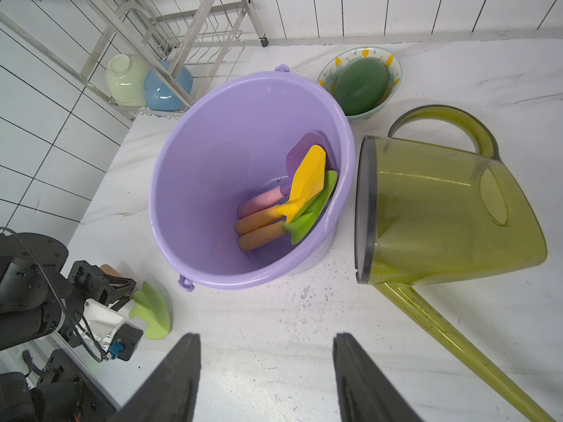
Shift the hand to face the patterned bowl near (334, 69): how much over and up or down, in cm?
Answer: Right: 10.2 centimeters / up: 10.8 centimeters
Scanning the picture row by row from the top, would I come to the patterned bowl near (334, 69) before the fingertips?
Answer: Yep
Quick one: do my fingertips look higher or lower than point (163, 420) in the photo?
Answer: Higher
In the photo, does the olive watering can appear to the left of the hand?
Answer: Nope
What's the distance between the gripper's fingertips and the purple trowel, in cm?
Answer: Approximately 25.6 centimeters
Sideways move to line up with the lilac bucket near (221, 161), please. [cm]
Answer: Left: 6.8 centimeters
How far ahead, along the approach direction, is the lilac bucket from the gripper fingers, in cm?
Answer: Approximately 26.0 centimeters
